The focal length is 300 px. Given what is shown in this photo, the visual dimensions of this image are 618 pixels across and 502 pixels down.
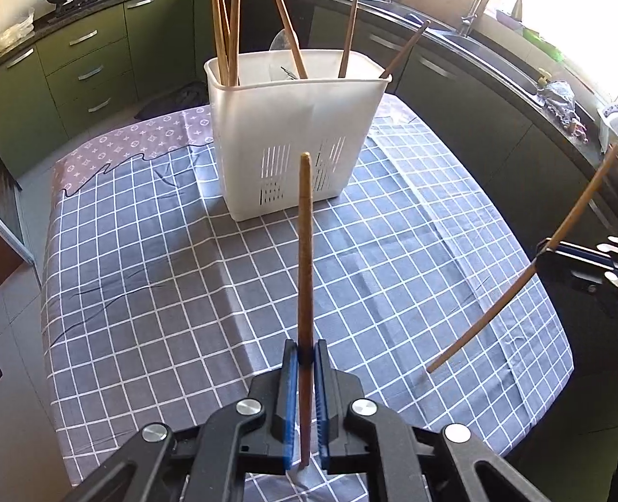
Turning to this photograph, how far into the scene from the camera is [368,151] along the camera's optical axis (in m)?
0.403

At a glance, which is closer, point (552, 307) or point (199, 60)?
point (552, 307)

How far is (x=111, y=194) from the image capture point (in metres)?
0.304

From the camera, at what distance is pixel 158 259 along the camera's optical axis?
272mm

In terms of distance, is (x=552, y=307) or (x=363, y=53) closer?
(x=552, y=307)

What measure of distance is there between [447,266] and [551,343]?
0.655 feet

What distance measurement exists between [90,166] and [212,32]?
4.640 feet

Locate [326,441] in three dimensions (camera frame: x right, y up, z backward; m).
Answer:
(0.005, -0.051, -0.068)

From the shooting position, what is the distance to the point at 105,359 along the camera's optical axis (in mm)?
211

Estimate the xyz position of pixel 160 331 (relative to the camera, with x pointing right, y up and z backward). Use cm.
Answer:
(-13.2, -6.9, -23.6)

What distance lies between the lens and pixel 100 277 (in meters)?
0.250

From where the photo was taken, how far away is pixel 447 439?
0.062m

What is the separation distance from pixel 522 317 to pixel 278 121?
1.177ft

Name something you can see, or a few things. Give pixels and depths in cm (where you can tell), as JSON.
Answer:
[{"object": "white basket", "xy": [292, 137], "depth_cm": 23.3}, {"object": "counter", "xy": [578, 137]}, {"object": "dark chopstick", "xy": [305, 259], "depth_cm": 11.1}, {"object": "checked cloth", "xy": [160, 298], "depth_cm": 25.2}]

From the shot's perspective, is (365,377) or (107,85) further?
(107,85)

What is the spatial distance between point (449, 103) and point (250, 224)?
0.767m

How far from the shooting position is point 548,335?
11.75 inches

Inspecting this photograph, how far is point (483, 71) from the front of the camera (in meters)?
0.599
